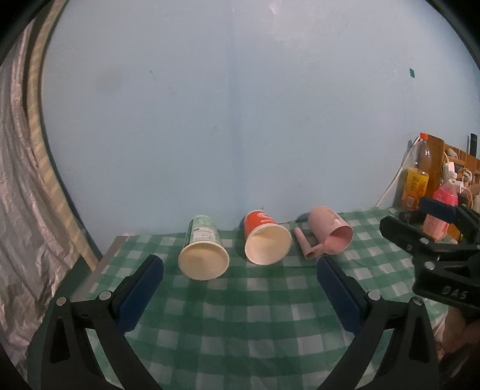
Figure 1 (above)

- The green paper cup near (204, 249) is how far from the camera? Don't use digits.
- three hundred fifty millimetres
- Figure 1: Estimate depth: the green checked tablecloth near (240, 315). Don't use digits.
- two hundred forty-two millimetres
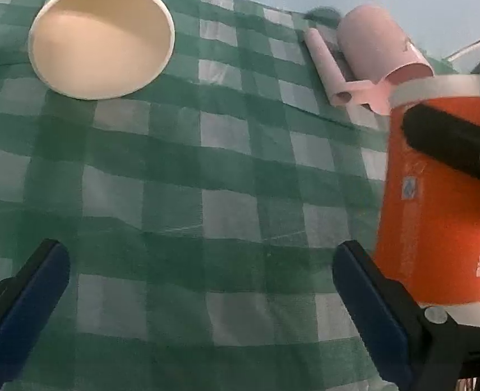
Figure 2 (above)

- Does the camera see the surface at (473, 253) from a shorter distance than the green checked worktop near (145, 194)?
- yes
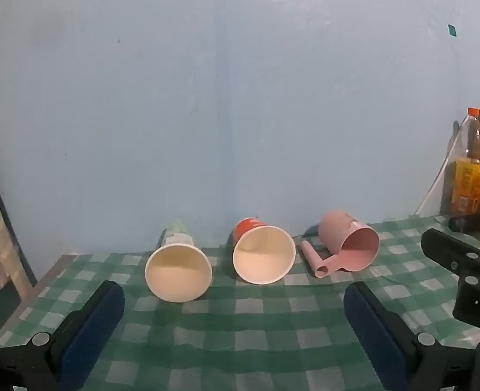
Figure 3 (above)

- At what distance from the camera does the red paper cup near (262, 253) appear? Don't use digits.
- three hundred ninety-six millimetres
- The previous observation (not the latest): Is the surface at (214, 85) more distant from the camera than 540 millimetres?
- no
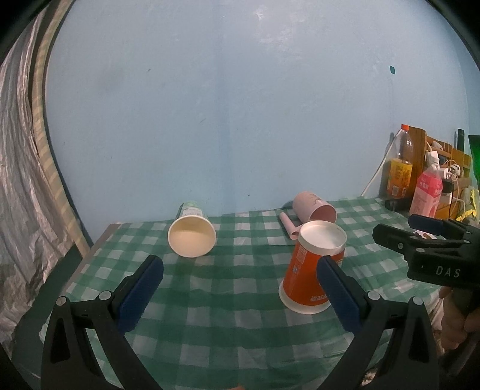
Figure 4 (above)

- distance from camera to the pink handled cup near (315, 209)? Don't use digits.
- three hundred forty-one millimetres
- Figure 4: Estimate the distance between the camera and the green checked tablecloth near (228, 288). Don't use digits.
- two hundred fifty-eight millimetres
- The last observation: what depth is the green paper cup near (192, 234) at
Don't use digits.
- three hundred fifty-eight millimetres
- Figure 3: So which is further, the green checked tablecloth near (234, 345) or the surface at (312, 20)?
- the surface at (312, 20)
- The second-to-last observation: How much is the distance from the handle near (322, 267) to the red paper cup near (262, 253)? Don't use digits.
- ninety-three millimetres
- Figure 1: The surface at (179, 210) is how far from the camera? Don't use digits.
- four hundred twenty millimetres
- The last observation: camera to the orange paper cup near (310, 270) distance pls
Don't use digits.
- one hundred eighty-seven millimetres
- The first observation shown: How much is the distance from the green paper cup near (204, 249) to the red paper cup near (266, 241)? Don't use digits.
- one hundred twenty-two millimetres
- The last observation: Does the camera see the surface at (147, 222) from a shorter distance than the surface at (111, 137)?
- no
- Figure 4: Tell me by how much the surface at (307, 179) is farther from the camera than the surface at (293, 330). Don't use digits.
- two hundred seventy-nine millimetres
